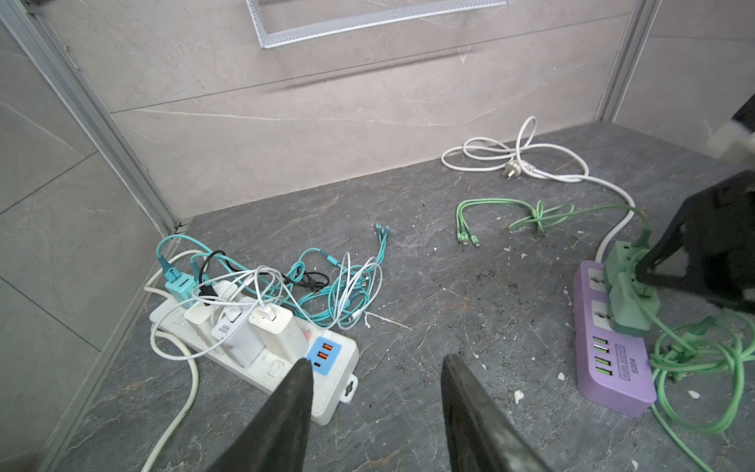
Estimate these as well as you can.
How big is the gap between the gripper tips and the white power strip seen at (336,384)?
About 211 mm
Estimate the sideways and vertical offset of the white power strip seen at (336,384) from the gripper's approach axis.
40 mm to the left, 174 mm down
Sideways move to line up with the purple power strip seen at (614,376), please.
221 mm to the right
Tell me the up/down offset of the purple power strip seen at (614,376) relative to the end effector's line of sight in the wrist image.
140 mm down
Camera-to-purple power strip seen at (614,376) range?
About 244 mm
